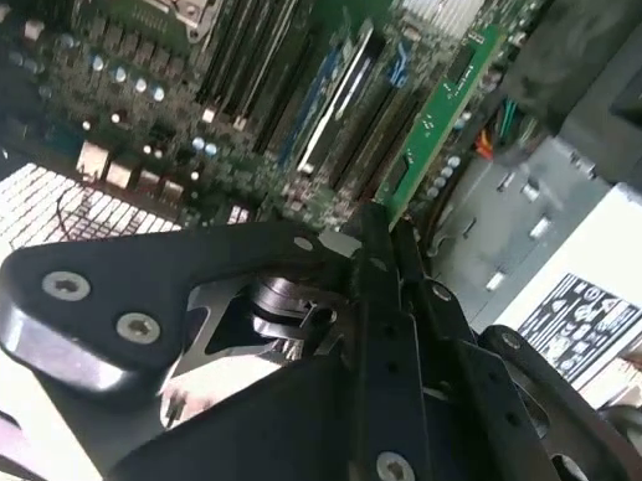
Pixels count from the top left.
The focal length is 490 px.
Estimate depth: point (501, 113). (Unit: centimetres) The camera is 31.7 cm from point (501, 113).
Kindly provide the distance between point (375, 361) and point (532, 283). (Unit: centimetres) My estimate is 18.7 cm.
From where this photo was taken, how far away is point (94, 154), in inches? 13.3 in, roughly.
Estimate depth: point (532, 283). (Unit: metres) Its depth is about 0.243 m.
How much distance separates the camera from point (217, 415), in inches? 2.8 in from the camera.
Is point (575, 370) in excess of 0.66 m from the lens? nope
